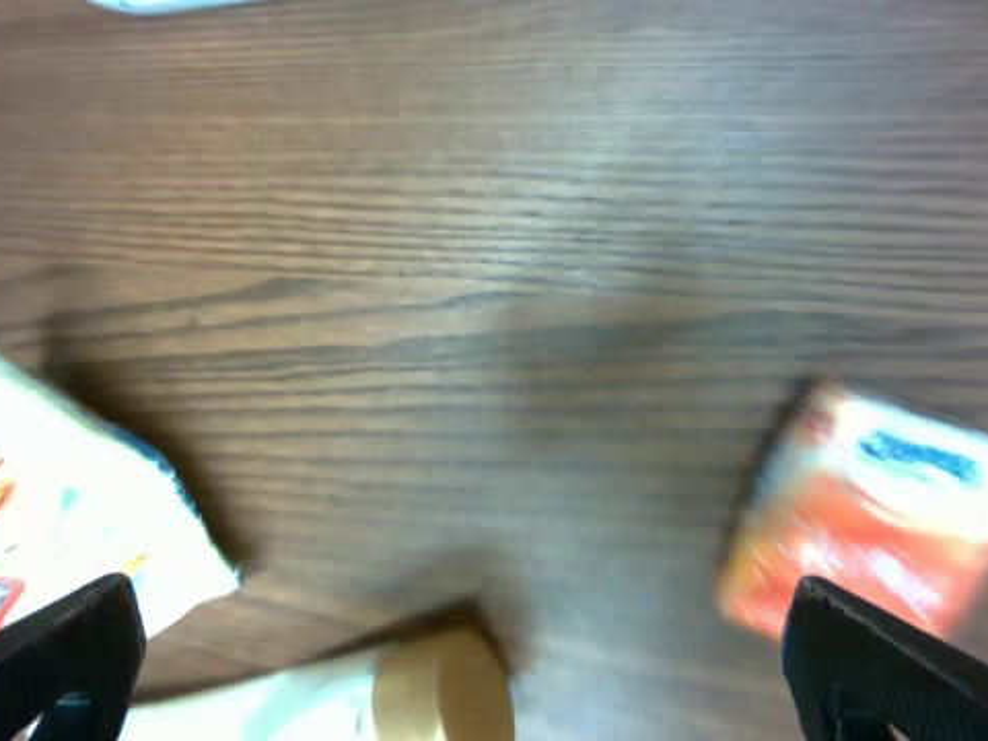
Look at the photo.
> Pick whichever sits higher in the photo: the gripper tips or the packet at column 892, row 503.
the packet at column 892, row 503
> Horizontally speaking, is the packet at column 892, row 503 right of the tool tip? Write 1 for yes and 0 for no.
1
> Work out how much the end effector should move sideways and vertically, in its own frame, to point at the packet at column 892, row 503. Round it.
0.12 m right, 0.04 m down
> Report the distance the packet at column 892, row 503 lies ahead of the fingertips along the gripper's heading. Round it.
0.08 m
